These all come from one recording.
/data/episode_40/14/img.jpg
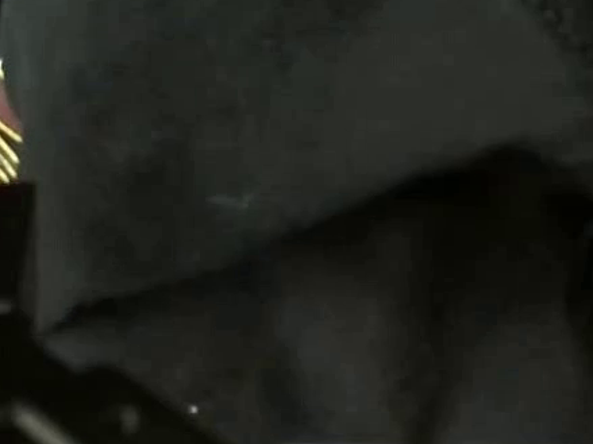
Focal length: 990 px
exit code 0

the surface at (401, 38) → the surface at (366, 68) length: 0.7cm.
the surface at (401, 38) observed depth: 15.3cm.
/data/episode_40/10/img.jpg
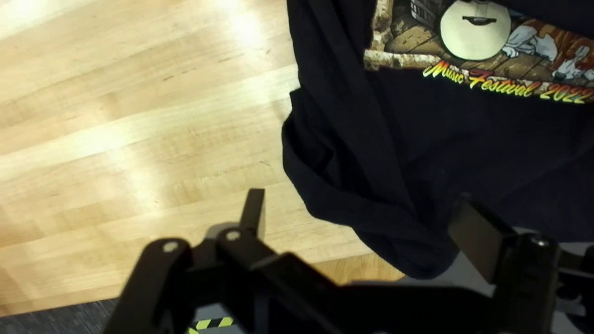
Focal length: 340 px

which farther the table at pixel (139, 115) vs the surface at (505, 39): The table at pixel (139, 115).
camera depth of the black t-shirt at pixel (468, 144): 29.4cm.
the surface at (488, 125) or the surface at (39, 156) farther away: The surface at (39, 156).
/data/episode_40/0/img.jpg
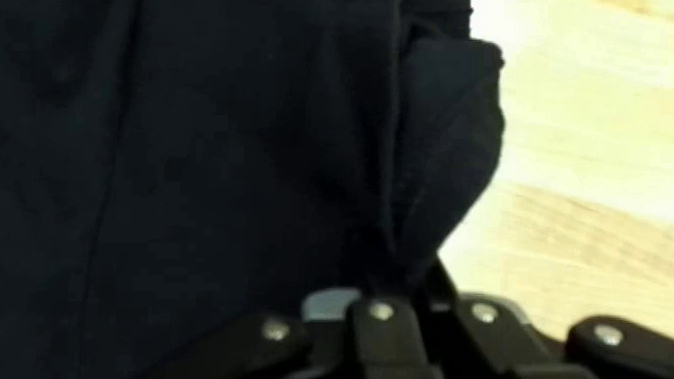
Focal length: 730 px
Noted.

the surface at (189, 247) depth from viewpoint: 18.9cm.
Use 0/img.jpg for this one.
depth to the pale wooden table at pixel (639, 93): 32.9cm.
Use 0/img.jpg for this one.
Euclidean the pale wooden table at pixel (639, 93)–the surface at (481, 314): 23.1cm.
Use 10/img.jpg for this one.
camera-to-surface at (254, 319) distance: 10.2cm.
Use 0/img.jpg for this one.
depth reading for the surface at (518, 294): 33.2cm.
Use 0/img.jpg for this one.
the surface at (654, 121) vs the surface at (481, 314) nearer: The surface at (481, 314).
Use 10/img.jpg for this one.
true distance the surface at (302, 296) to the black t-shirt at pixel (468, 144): 26.2cm.
